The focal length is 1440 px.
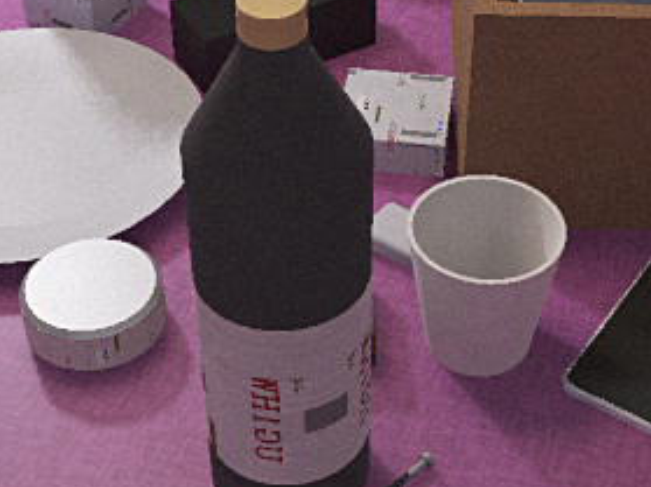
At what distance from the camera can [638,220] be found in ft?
3.101

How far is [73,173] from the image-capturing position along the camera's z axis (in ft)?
3.258

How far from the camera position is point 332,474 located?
76.0 cm

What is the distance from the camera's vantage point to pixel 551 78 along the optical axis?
86.8cm

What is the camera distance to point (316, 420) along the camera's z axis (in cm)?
72.5

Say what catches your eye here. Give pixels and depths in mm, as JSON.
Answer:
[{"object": "bottle", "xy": [281, 271], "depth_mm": 650}, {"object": "plate", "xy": [12, 145], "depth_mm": 1016}]
